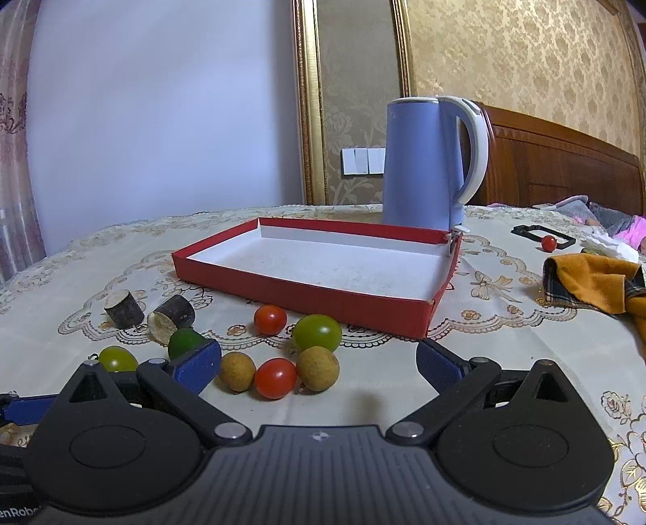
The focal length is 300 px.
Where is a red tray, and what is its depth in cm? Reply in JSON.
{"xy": [382, 278], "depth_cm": 33.6}
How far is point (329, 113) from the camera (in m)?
0.903
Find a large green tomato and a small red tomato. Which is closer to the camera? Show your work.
Large green tomato: pixel (315, 330), depth ≈ 20.7 cm
Small red tomato: pixel (274, 380), depth ≈ 17.4 cm
Compare the depths: 17.4 < 20.7
Closer: small red tomato
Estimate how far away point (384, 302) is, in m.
0.227
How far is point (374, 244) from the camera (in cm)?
41.7
